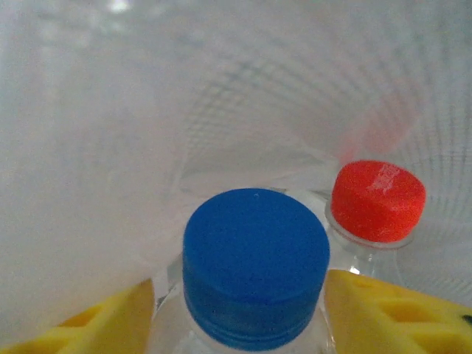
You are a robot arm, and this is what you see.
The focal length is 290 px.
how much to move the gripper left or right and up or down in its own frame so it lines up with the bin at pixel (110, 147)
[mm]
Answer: Left 126 mm and down 22 mm.
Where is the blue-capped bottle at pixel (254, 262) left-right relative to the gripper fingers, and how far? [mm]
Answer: Right 3 mm.
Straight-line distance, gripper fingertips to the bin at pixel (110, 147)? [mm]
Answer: 239 mm.
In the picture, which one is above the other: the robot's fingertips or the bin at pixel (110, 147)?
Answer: The bin at pixel (110, 147).
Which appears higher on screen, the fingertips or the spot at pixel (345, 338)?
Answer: The fingertips.
